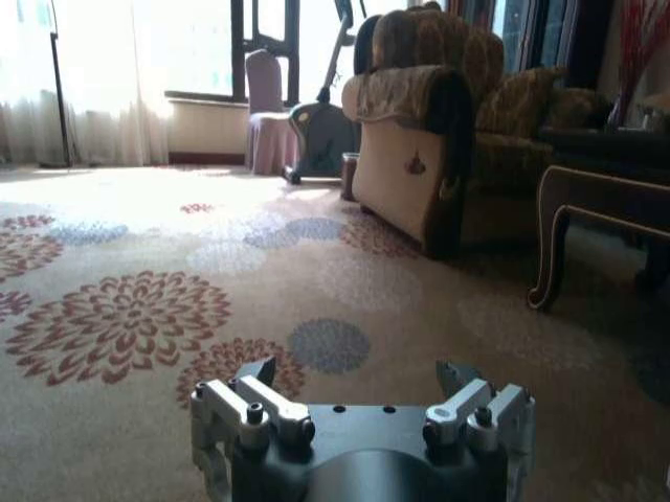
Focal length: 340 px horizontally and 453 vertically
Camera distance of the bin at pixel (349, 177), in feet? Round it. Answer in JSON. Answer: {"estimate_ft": 8}
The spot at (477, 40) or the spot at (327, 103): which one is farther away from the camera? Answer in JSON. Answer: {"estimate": "spot at (327, 103)"}
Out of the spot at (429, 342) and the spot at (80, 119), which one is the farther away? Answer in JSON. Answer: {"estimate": "spot at (80, 119)"}
